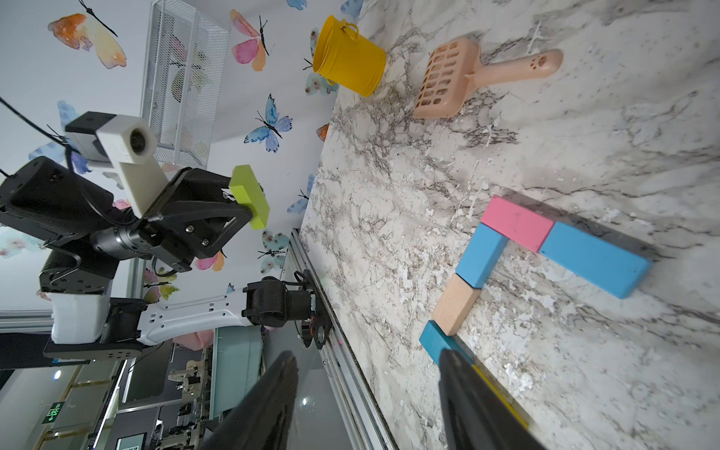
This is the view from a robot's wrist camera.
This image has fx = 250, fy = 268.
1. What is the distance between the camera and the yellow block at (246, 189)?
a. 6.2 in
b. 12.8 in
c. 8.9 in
c
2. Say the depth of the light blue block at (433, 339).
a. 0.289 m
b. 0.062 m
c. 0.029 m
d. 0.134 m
a
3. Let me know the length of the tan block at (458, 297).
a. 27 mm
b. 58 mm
b
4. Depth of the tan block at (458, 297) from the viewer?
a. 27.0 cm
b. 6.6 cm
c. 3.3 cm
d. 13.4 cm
a
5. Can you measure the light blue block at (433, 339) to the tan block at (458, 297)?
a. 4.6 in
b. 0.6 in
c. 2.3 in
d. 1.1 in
c
